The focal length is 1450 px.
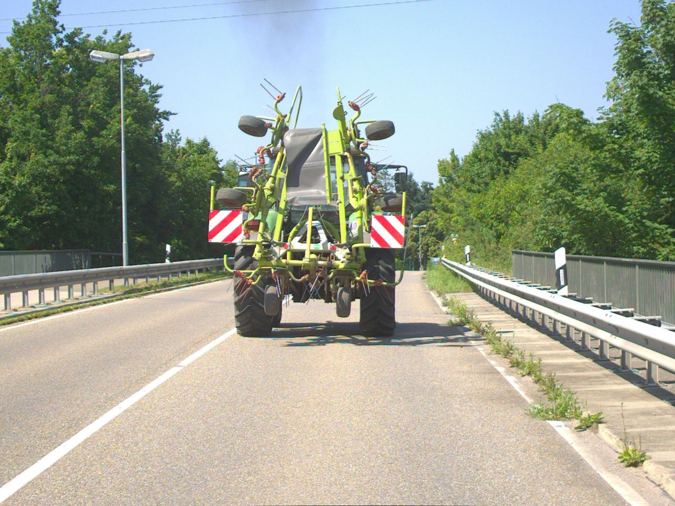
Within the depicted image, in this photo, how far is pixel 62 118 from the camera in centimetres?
5429

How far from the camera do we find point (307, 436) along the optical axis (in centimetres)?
1084

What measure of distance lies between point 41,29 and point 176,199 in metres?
19.2

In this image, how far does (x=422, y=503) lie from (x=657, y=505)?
1333 mm

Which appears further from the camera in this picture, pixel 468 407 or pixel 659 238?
pixel 659 238

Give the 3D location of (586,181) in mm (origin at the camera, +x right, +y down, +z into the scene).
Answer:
(4472, -1277, 25891)

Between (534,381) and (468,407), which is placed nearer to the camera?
(468,407)

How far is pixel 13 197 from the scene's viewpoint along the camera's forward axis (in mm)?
47127

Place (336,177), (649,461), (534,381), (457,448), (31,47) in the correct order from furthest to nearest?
1. (31,47)
2. (336,177)
3. (534,381)
4. (457,448)
5. (649,461)

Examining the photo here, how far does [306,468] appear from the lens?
31.0ft

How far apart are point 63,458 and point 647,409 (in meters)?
4.78

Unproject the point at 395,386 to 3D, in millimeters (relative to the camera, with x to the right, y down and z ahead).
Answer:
(580, 1319, 14337)

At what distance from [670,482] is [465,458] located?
173 centimetres

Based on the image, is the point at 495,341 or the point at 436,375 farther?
the point at 495,341

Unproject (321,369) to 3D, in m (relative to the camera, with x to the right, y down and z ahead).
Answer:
(-0.18, 1.29, 16.21)

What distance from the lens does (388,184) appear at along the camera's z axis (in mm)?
18784

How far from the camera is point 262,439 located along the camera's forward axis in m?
10.8

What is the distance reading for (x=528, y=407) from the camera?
12.7m

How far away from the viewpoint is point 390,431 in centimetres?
1126

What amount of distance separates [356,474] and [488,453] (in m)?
1.29

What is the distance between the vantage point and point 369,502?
8271 millimetres

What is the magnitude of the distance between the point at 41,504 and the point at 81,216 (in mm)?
44199

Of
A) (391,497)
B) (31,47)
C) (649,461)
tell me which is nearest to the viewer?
(391,497)
